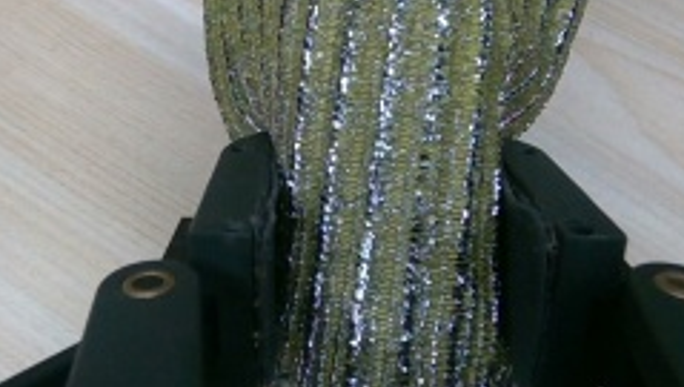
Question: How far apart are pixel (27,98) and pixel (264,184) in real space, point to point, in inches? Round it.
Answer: 5

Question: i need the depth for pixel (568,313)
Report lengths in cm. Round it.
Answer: 8

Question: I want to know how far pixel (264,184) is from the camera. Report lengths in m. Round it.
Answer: 0.08

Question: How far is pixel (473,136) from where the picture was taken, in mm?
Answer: 81

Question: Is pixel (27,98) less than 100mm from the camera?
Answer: no

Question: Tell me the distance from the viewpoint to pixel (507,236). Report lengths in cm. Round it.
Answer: 8

